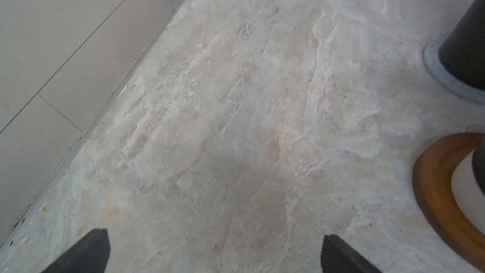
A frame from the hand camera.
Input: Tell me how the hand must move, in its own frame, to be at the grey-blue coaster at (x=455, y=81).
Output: 25.3 cm to the right, 0.2 cm up and 16.4 cm forward to get there.
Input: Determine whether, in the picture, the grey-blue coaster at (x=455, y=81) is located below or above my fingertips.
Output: In the picture, the grey-blue coaster at (x=455, y=81) is above the fingertips.
